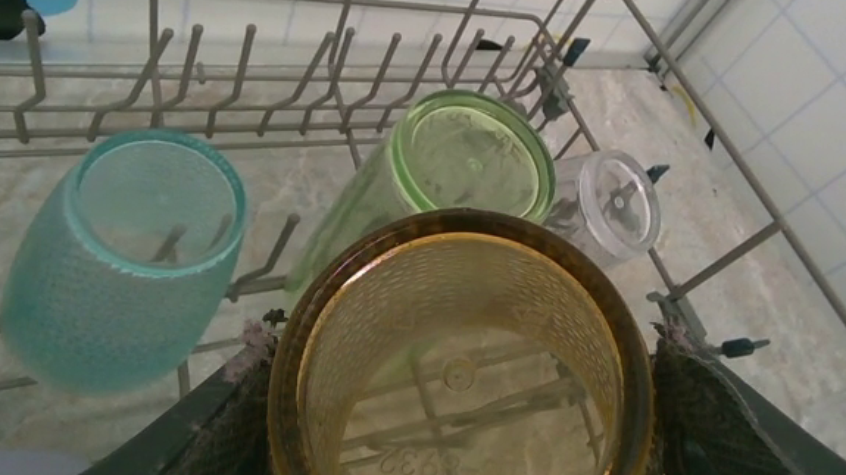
> Towing the amber-brown cup located at (462, 387) and the lime green cup located at (462, 161) away from the lens together, is the amber-brown cup located at (462, 387) the trailing one?
yes
> With pixel rows counted downward from the top edge, which has the smaller row number, the lime green cup located at (462, 161) or the amber-brown cup located at (462, 387)?
the lime green cup
> If I stand where the camera is, which way do I move my hand to go from the amber-brown cup located at (462, 387) to the teal cup located at (122, 256), left or right?
left
> If the lime green cup located at (462, 161) is going to bump into the teal cup located at (122, 256) by moving sideways, it has to move which way in the picture, right or left?
left
